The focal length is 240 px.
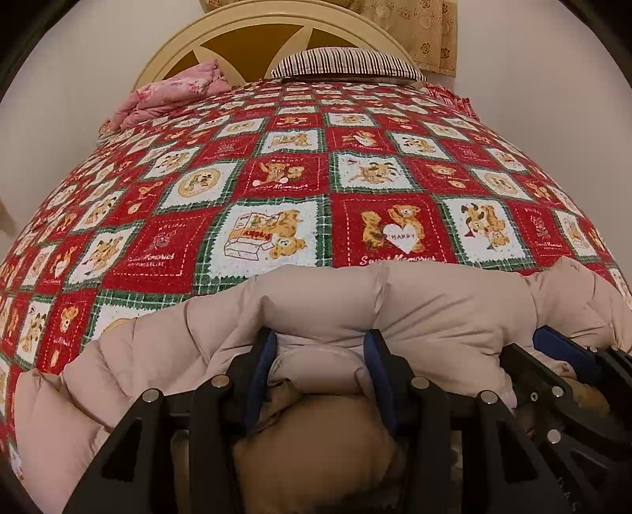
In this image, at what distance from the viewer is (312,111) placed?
38.3 cm

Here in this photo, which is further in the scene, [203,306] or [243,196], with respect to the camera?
[243,196]

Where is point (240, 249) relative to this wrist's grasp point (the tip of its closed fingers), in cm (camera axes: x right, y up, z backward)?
(-5.0, 4.9, -2.0)

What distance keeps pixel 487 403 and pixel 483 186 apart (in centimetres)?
25.0

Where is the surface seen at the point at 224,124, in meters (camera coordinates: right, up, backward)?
(-0.172, 0.271, -0.363)

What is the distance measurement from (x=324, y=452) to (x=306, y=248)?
114mm

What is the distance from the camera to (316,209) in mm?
177

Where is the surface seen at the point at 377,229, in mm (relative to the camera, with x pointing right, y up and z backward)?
(41, 29, -164)

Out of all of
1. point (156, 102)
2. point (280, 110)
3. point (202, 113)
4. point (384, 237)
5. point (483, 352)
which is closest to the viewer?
point (483, 352)

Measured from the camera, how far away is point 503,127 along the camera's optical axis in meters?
1.07

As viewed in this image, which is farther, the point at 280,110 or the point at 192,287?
the point at 280,110

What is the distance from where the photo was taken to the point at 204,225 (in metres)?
0.17

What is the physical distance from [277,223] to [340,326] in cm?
9.5

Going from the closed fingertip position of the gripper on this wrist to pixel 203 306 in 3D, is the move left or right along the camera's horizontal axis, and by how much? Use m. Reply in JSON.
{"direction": "left", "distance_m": 0.053}

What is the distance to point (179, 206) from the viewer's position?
188 mm

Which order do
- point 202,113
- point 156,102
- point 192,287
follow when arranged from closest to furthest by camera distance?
point 192,287 < point 202,113 < point 156,102

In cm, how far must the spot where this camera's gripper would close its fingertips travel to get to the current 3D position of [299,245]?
5.7

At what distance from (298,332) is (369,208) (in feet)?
0.39

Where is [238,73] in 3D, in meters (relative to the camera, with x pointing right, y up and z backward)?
(-0.412, 1.029, -0.896)

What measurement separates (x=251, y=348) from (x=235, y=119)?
0.44 m

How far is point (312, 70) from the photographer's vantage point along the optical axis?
2.266ft

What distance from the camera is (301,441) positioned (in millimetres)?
76

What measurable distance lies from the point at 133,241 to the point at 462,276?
23.8 cm

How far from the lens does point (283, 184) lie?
20.1 cm

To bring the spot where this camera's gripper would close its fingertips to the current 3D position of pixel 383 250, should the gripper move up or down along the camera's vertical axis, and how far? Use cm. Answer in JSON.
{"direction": "up", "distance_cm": 4.8}

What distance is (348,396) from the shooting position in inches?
3.58

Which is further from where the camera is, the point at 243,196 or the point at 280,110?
the point at 280,110
